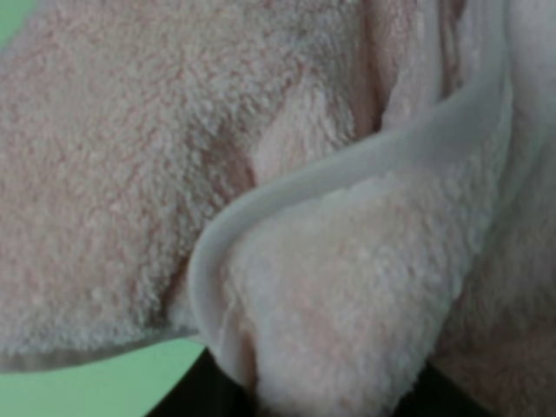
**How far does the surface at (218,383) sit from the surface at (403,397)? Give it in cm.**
3.0cm.

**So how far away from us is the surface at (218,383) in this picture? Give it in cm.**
8.9cm.

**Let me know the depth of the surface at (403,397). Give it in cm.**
8.3cm.

